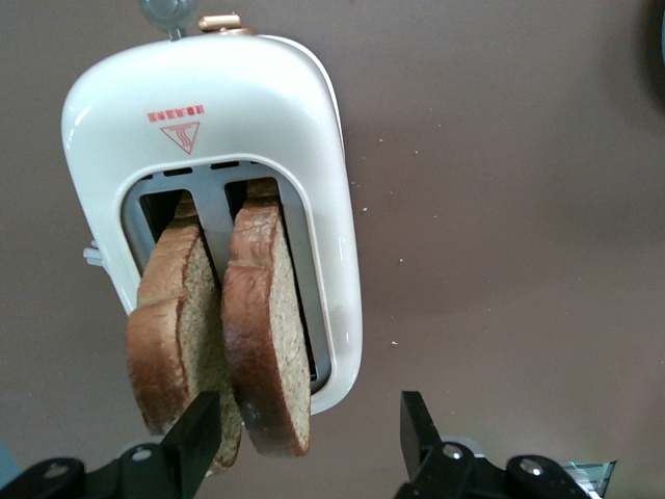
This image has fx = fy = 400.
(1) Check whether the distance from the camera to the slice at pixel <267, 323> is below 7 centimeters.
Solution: no
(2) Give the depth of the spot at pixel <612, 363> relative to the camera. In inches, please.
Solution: around 18.3 inches
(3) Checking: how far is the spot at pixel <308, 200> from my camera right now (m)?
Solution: around 0.190 meters
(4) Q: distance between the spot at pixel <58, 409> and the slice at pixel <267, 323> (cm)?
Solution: around 45.7 centimeters
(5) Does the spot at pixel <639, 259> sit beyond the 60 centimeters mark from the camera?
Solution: no
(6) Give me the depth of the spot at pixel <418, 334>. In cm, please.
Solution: around 43.5 centimeters
